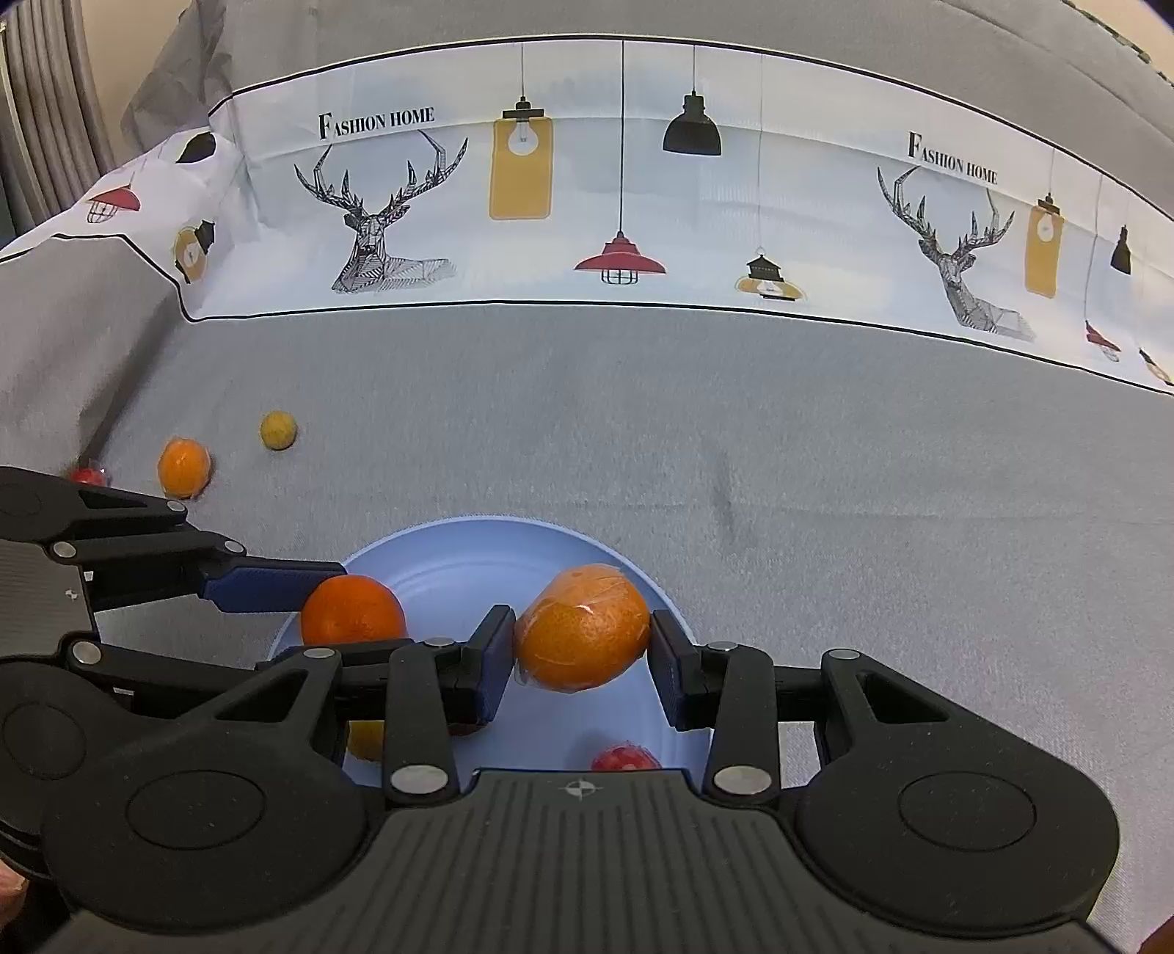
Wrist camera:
Input: Which side border of the image, right or left, has more space between it and the yellow fruit located at (279, 428)?
Output: right
Input: With one ping from a sonar on the camera, would it pick up the echo off the plastic-wrapped orange located at (585, 627) after the one off the red fruit located at (629, 756)?
Output: no
Input: If only the right half of the picture were blacked out, would the yellow fruit located at (279, 428) be mostly blacked out too?
Output: no
Input: Someone says the yellow fruit located at (279, 428) is nearer to the camera than the red fruit located at (629, 756). Are they right?
Output: no
Input: If this photo were flipped upside down, would the yellow fruit located at (279, 428) appear below the plastic-wrapped orange located at (585, 627)?
Output: yes
